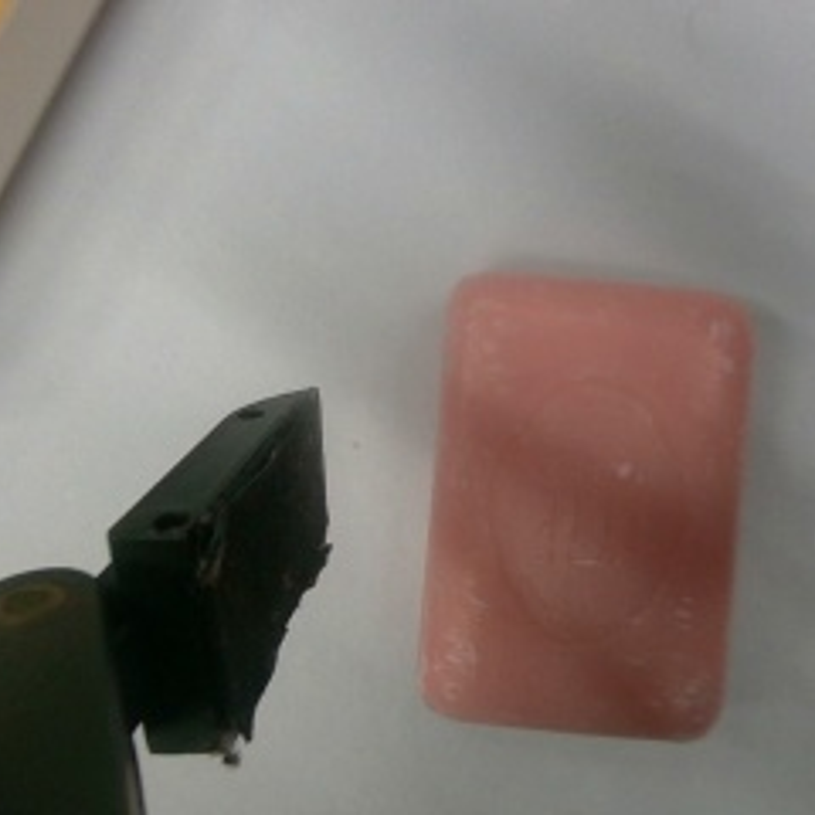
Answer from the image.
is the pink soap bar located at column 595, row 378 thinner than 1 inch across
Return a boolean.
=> False
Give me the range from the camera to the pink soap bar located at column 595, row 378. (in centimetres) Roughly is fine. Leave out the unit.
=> 12
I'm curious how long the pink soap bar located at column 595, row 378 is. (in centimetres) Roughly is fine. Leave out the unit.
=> 7
